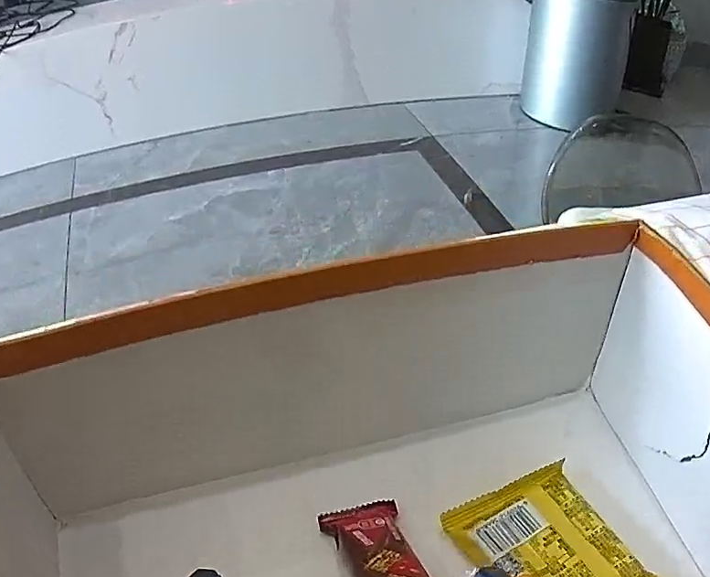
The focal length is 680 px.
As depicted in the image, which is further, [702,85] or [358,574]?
[702,85]

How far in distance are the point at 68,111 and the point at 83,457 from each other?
4.342 feet

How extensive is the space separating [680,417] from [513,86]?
1.549 metres

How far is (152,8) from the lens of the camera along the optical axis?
4.557 feet

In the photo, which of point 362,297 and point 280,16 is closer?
point 362,297

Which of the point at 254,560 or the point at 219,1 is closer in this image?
the point at 254,560

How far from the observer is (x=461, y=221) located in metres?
1.237

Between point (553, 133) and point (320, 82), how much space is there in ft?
1.807

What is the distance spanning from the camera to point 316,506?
29.9cm

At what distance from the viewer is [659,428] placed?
297mm

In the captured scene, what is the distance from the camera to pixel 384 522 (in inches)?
10.81

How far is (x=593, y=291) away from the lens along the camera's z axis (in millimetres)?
308

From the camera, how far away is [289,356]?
274 mm

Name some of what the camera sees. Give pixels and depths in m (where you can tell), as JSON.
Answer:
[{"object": "glass chair", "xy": [619, 167]}, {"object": "metal bin", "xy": [578, 39], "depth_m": 1.415}, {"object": "yellow packet", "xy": [565, 542], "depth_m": 0.272}, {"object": "orange-rimmed white cardboard box", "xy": [309, 286], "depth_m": 0.258}]

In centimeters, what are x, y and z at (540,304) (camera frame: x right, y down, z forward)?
(8.4, 0.6, 30.2)

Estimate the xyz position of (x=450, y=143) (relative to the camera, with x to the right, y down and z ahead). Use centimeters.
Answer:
(20.6, -32.5, 147.6)

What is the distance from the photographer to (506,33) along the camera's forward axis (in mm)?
1594

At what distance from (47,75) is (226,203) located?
0.519 meters
